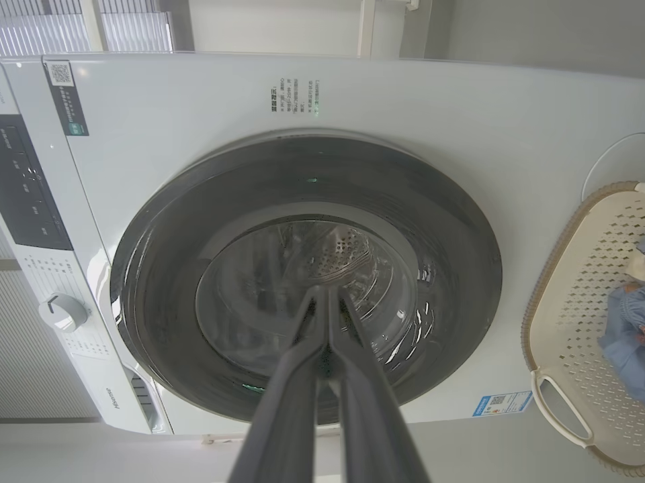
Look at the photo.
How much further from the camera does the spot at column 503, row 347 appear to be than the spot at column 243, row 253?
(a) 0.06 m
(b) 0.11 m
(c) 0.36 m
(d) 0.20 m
b

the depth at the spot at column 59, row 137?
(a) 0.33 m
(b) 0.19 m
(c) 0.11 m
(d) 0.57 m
a

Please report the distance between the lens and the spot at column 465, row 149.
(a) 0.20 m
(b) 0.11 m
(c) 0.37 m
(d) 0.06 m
c

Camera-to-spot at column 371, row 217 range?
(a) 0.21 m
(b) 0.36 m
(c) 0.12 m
b

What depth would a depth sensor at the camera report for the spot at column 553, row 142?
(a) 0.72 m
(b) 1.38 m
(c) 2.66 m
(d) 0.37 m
d

